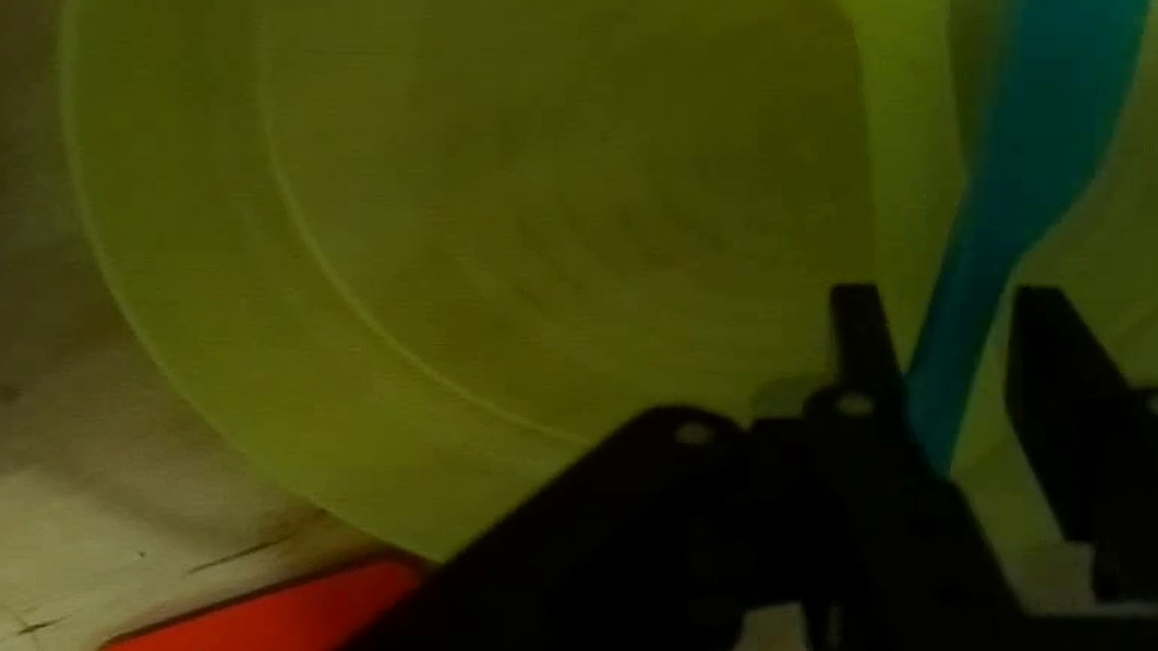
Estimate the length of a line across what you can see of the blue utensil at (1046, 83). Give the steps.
Physical size ~ 1.8 cm
Edge pixels: (991, 72), (1124, 99)
Size in pixels = sqrt((1124 - 991)**2 + (99 - 72)**2) = 136 px
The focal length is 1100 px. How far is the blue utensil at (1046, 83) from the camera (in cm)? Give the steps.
Depth = focal length * physical size / size in pixels = 1100 * 1.8 / 136 = 14.6 cm
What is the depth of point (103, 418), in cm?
18.6
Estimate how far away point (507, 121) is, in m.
0.156
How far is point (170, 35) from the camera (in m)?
0.136
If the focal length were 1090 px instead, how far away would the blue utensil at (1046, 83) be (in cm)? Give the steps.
Depth = focal length * physical size / size in pixels = 1090 * 1.8 / 136 = 14.4 cm
